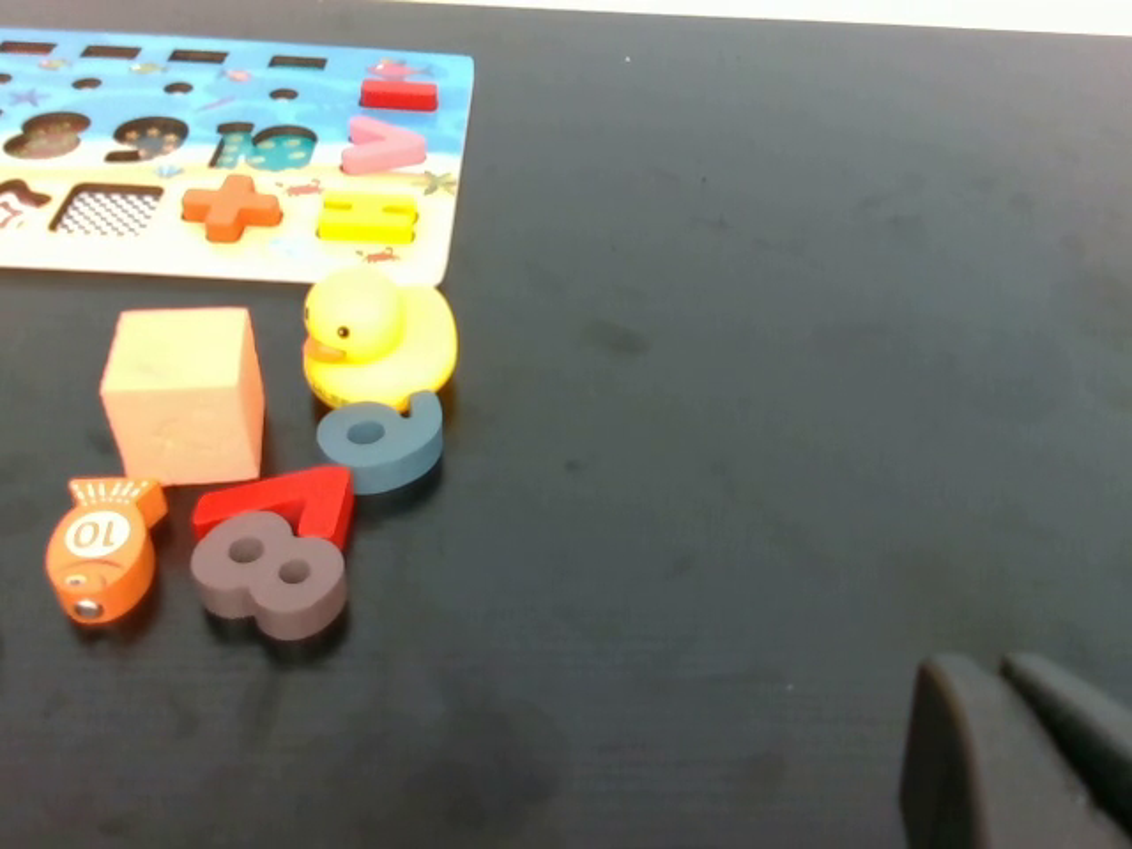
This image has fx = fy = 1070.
Prompt: gripper aperture needed for the duck?
A) 27 millimeters B) 12 millimeters C) 18 millimeters D) 41 millimeters
Response: D

Prompt: Distance of the duck from the lens?
A) 159 millimeters B) 284 millimeters C) 508 millimeters
Response: B

